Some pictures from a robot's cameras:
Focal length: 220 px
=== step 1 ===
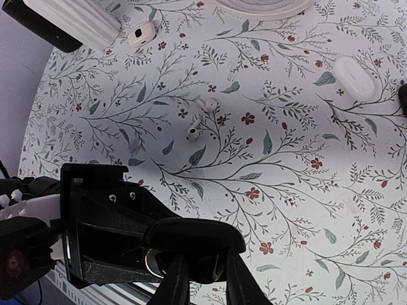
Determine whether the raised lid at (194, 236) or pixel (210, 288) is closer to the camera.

raised lid at (194, 236)

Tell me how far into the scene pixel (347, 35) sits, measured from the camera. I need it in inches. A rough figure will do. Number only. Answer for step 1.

10

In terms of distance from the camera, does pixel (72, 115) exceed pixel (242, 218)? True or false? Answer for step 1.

True

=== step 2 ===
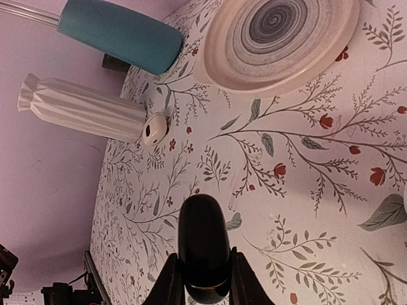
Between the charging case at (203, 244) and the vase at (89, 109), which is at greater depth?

vase

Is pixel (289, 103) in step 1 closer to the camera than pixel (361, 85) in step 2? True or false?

False

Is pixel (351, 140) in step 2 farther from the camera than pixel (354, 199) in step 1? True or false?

False

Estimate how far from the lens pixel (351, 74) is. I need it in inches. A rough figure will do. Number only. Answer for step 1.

9

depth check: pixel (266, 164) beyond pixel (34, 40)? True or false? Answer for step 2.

False

